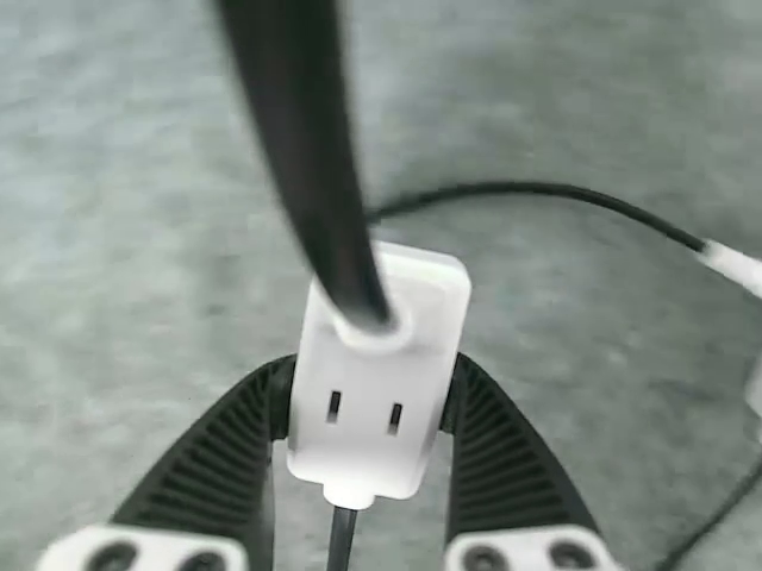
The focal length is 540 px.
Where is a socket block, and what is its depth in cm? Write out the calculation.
Pixel: (379, 406)
Edge pixels: (344, 505), (400, 245)
Size in pixels = √((400 - 344)² + (505 - 245)²) = 266 px
True size ≈ 5.9 cm
Depth = focal length × true size / size in pixels = 540 × 5.9 / 266 = 12.0 cm
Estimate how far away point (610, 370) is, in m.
0.180
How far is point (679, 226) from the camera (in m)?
0.170
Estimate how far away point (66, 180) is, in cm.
17.5
